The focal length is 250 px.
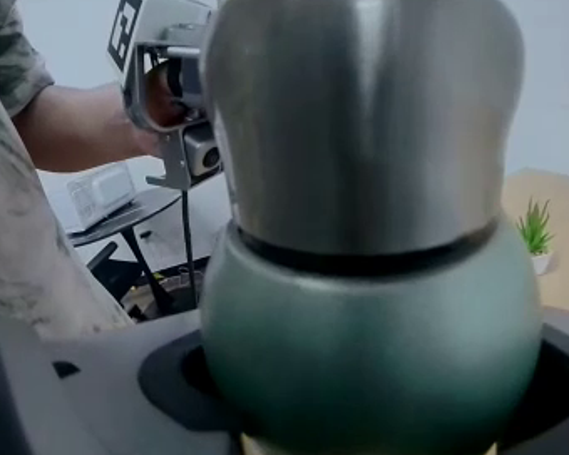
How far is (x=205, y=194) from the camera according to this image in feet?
6.515

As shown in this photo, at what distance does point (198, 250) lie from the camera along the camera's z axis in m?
2.156

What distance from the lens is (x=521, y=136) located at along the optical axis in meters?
0.588

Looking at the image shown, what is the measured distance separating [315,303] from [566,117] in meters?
0.949

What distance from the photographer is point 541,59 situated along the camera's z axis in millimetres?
399

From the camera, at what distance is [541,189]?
444 mm

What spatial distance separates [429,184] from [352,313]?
0.110ft

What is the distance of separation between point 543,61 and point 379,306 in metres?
0.977

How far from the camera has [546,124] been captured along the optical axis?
47.4 cm

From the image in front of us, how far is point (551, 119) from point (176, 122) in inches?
38.38

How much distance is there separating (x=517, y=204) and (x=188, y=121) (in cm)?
67.3

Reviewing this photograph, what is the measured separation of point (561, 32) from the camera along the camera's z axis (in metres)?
0.294

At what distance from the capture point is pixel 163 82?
6.57 inches

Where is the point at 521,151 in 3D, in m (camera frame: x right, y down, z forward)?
(0.832, -0.256, 0.610)

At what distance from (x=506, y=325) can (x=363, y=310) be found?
0.037m

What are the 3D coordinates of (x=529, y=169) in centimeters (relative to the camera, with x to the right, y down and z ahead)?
(79.8, -17.0, 56.0)

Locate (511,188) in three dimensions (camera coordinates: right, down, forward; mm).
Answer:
(622, -92, 510)

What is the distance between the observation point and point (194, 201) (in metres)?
2.005
